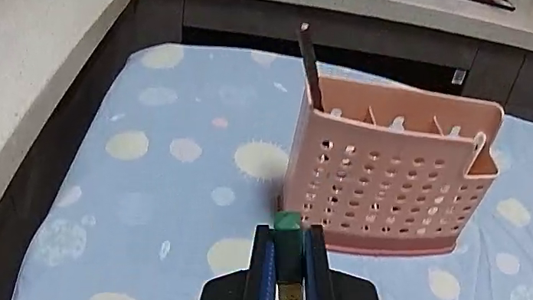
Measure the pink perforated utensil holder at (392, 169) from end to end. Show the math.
Physical span ≈ 15.8 cm
Edge pixels: (378, 254), (406, 88)
Span in pixels = √((406 − 378)² + (254 − 88)²) = 168 px
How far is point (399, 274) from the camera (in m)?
0.415
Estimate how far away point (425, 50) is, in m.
0.918
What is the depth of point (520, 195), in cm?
54.1
